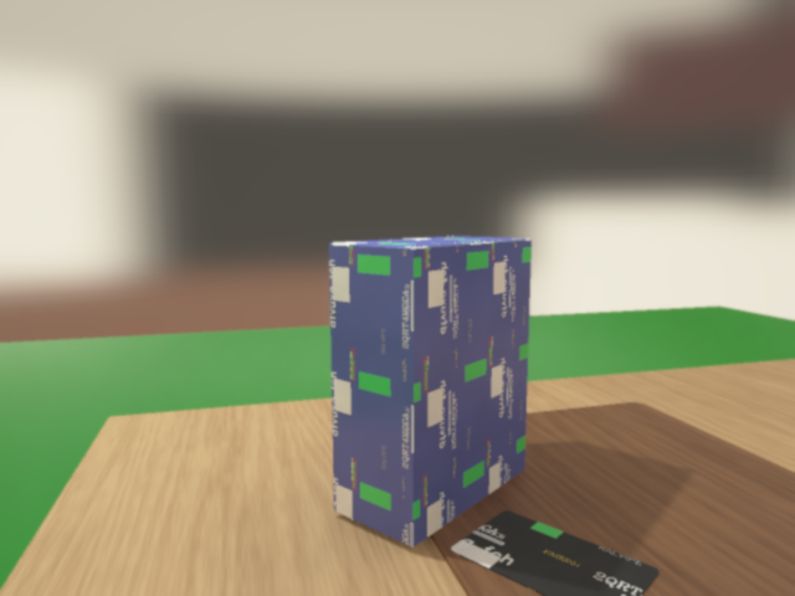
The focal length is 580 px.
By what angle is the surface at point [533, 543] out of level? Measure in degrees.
0°

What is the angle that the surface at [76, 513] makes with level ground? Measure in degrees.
0°

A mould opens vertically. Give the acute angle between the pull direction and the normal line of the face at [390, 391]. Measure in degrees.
90°

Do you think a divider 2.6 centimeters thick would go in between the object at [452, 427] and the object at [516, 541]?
No

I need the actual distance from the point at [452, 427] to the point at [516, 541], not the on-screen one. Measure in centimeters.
6.6 centimeters

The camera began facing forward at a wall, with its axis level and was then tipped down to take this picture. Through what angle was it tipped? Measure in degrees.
8°

